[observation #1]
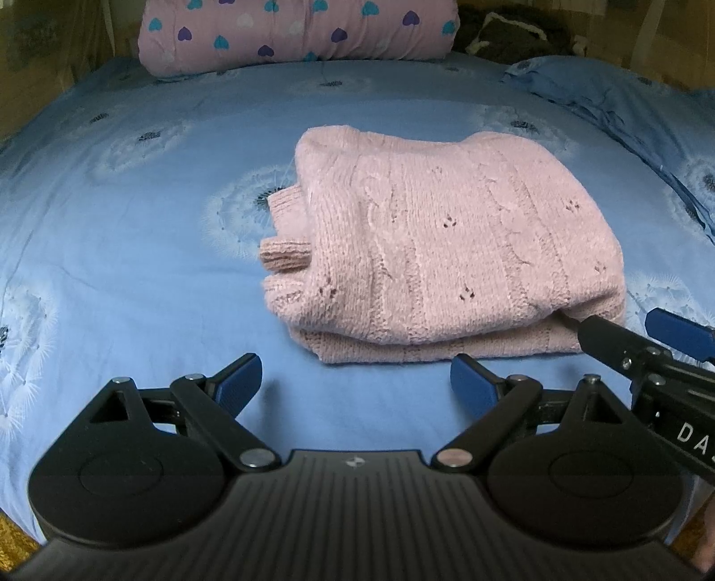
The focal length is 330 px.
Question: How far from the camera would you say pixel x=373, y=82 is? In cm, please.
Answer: 59.4 cm

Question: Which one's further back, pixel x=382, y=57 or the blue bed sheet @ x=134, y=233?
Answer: pixel x=382, y=57

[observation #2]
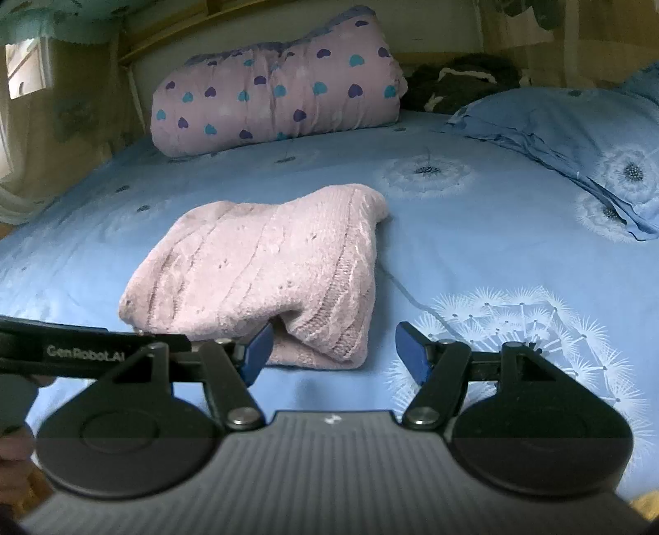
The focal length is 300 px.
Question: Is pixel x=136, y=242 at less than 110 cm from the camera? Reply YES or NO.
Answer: YES

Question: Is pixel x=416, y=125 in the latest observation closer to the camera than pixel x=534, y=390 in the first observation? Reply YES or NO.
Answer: NO

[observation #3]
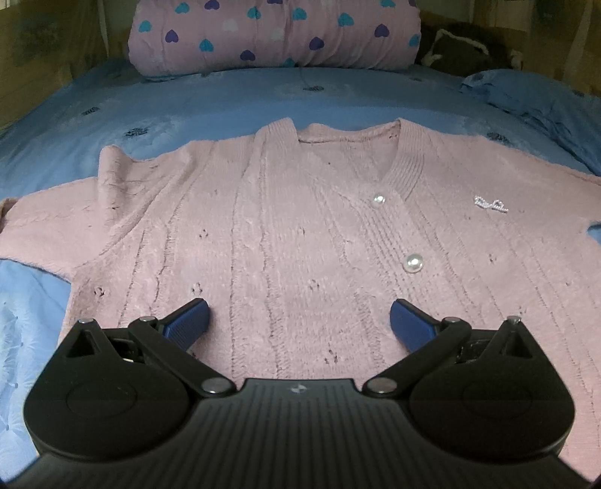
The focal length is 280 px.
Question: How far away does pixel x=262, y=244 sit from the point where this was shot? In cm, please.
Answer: 19.2 cm

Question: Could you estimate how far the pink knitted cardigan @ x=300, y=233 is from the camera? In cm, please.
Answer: 19.8 cm

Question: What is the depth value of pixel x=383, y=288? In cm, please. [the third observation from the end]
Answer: 15.4 cm

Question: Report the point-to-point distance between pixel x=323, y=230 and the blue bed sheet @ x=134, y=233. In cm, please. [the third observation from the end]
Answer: 22.6 cm

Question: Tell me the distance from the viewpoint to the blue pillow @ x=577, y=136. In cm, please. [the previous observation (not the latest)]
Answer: 38.4 cm

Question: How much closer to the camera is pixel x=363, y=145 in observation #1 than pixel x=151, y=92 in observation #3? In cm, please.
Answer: 32.3 cm

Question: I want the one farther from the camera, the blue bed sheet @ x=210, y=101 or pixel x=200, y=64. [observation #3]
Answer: pixel x=200, y=64

